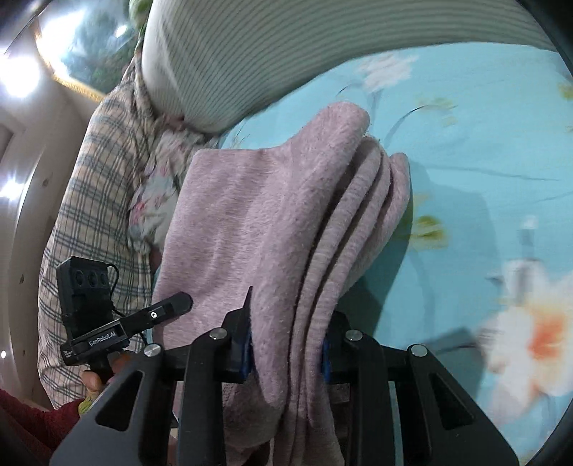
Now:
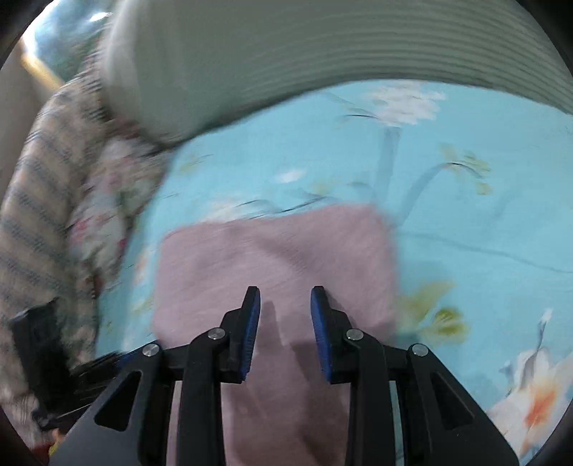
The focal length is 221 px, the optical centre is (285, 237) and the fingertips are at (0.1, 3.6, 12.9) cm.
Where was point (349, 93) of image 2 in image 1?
[346, 70]
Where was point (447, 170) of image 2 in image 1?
[417, 113]
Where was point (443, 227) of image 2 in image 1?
[414, 154]
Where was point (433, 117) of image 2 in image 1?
[408, 75]
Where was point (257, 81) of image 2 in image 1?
[275, 72]
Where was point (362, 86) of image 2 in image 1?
[355, 63]
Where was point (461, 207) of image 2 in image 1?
[430, 137]
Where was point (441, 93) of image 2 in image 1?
[414, 55]
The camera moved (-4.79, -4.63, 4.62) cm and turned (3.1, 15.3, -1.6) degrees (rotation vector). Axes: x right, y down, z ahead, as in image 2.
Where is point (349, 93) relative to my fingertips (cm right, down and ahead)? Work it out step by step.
Match in image 1: (346, 70)
Lens distortion: too large to triangulate
Depth ~ 20.6 cm
Right of the camera ~ 7.3 cm
Down from the camera ~ -16.4 cm
Offset = (right, down, depth) - fingertips = (7.3, -16.4, 20.6) - (0.1, 3.6, 12.9) = (7.2, -20.0, 7.7) cm
Between the fingers? no
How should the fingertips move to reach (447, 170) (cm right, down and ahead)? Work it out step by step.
Match in image 1: (417, 113)
Lens distortion: large, but it mostly cancels out here
Without the rotation = (417, 113) rotated by (-3.1, -15.3, 1.6) degrees = (347, 143)
Parallax in x = 347 - 447 = -100 px
Pixels from centre = 347 - 285 = 62 px
Depth = (focal length * move right - pixels from centre * move ahead) / parallax = (221 * (-4.79) - 62 * 4.62) / (-100) = (-1058.59 - 286.44) / (-100) = -1345.03 / (-100) = 13.5 cm
Right of the camera ~ 12.9 cm
Down from the camera ~ -5.3 cm
Offset = (right, down, depth) - fingertips = (12.9, -5.3, 13.5) - (0.1, 3.6, 12.9) = (12.8, -8.9, 0.6) cm
Between the fingers? no
